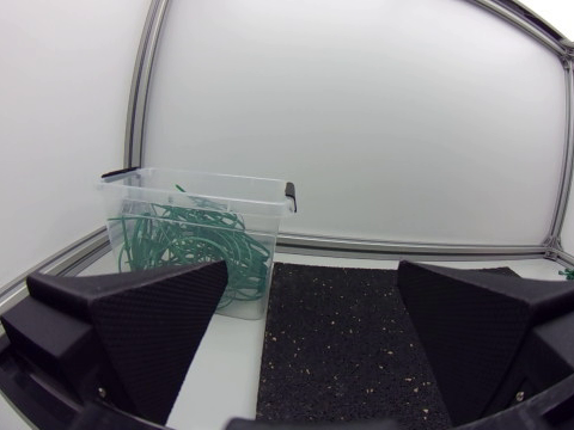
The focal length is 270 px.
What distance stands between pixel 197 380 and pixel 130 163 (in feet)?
1.703

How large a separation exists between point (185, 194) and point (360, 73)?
49.0cm

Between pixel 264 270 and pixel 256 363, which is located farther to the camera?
pixel 264 270

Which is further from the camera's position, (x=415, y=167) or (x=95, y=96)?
(x=415, y=167)

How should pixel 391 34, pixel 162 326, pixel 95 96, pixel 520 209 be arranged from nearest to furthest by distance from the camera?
1. pixel 162 326
2. pixel 95 96
3. pixel 391 34
4. pixel 520 209

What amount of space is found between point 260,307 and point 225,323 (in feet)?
0.176

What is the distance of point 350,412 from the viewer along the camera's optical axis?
0.671 feet

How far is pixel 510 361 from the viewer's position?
0.135 feet

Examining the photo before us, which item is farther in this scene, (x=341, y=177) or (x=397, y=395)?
(x=341, y=177)

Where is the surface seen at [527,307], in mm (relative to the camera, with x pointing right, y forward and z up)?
(52, 39, -22)

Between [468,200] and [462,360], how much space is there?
2.370 ft

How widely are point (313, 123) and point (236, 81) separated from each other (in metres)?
0.207

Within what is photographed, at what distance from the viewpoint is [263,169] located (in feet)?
2.028

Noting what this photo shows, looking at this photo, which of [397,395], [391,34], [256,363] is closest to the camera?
[397,395]

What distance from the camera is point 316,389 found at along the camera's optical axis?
236 millimetres

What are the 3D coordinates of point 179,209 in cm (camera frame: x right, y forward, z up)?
(-12.7, 30.5, 0.5)

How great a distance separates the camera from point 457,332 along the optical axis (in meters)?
0.066

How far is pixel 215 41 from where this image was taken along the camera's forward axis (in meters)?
0.537

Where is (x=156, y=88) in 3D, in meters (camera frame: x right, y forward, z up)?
(-0.335, 0.568, 0.305)

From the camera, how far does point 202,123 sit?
0.592m

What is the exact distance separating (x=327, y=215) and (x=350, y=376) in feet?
1.411

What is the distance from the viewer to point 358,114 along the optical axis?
0.579 metres

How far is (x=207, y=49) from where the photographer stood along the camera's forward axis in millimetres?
543
